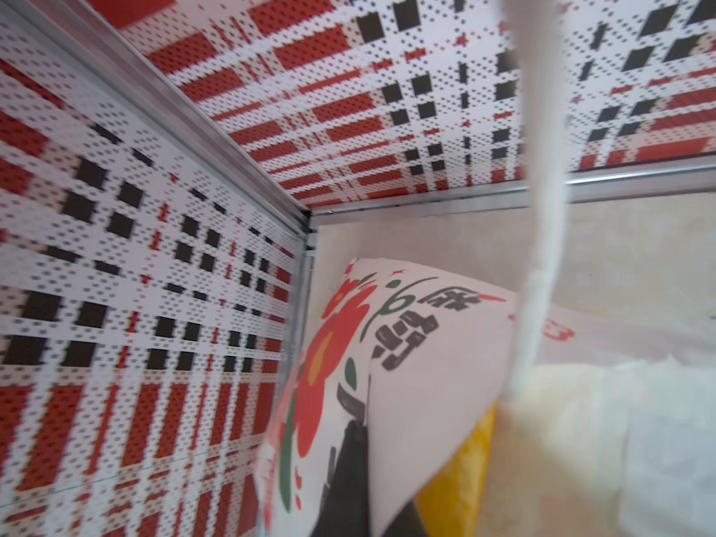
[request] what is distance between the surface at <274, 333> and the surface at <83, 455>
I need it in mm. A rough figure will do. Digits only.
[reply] 263
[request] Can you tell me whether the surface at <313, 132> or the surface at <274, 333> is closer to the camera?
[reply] surface at <313, 132>
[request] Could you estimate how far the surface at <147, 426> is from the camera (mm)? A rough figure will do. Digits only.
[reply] 308
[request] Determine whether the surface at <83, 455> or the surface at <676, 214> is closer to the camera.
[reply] surface at <83, 455>
